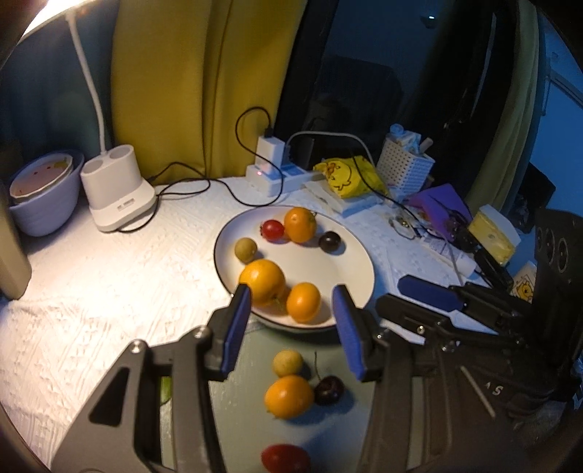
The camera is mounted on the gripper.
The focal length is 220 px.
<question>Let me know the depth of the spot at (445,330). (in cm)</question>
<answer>It's 9.4 cm away.</answer>
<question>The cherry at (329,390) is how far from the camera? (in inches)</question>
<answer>Roughly 5.4 in.</answer>
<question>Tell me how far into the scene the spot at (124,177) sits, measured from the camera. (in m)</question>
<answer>Roughly 0.244 m from the viewpoint.</answer>
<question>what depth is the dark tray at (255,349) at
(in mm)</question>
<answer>I'd say 176 mm.</answer>
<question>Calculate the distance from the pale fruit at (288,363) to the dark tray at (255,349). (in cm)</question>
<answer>My estimate is 3.7 cm.</answer>
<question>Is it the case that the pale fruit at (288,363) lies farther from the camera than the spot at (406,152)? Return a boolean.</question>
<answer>false</answer>
